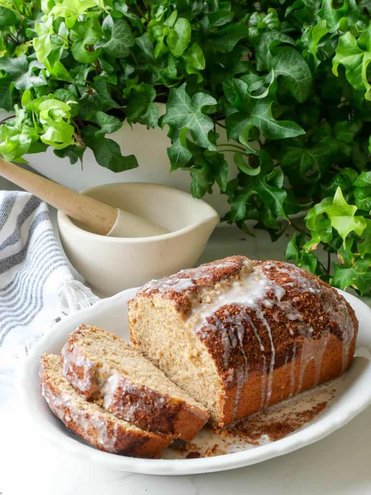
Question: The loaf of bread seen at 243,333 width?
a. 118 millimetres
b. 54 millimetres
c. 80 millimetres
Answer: a

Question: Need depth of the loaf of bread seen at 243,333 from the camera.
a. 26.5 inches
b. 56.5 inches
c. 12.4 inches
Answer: a

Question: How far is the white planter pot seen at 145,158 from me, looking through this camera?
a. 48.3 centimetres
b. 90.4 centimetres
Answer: b

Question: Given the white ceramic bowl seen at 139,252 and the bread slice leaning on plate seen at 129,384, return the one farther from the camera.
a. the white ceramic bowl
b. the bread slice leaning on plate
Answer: a

